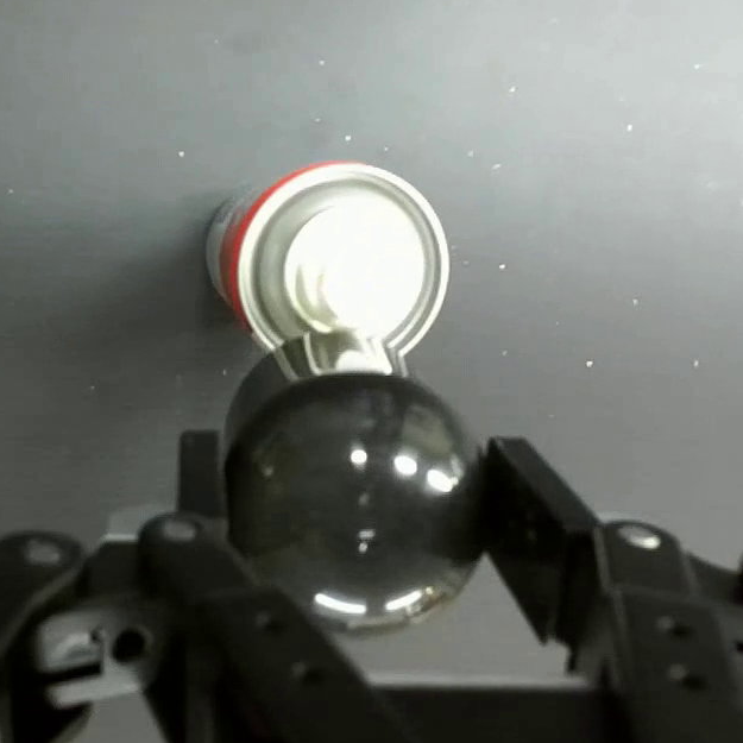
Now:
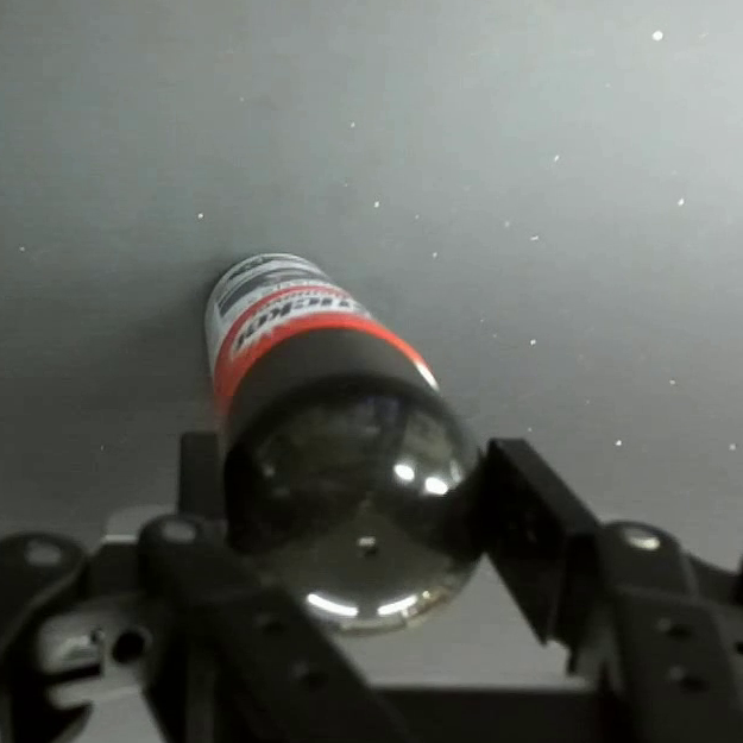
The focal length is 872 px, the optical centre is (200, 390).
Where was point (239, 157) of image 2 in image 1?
[217, 96]
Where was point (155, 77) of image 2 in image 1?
[135, 23]
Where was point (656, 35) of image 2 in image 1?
out of view
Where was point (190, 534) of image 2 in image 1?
on the gripper
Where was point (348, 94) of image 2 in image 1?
[317, 34]
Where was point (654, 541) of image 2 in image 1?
on the gripper
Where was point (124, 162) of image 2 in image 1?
[108, 104]
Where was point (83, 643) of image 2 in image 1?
on the gripper
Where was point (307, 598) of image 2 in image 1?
moved
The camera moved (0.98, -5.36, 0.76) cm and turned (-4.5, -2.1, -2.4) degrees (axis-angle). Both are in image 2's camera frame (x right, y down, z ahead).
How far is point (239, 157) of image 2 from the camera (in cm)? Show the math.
In image 1: (217, 96)
Lens distortion: small
Corrected for the turn = (217, 96) rotated by (4.5, 2.1, 2.4) degrees = (264, 19)
Parallax in y = 19 − 157 = -138 px
Pixels from centre = 19 − 390 = -371 px
Depth = (focal length × move down − pixels from centre × move ahead) / parallax = (872 × (-5.36) − (-371) × 0.76) / (-138) = (-4673.92 − (-281.96)) / (-138) = -4391.96 / (-138) = 31.8 cm
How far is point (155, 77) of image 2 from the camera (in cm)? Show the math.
In image 1: (135, 23)
Lens distortion: small
Corrected for the turn = (135, 23) rotated by (4.5, 2.1, 2.4) degrees = (183, -62)
Parallax in y = -62 − 77 = -139 px
Pixels from centre = -62 − 390 = -452 px
Depth = (focal length × move down − pixels from centre × move ahead) / parallax = (872 × (-5.36) − (-452) × 0.76) / (-139) = (-4673.92 − (-343.52)) / (-139) = -4330.4 / (-139) = 31.2 cm
